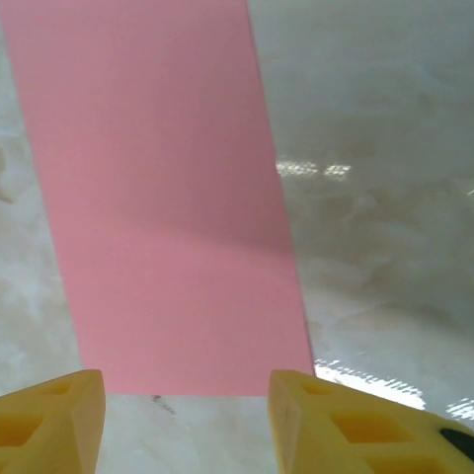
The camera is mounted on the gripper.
Along the gripper's own axes, the pink paper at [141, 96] is offset from the fingertips by one centimetre to the left, six centimetres up and seven centimetres forward.
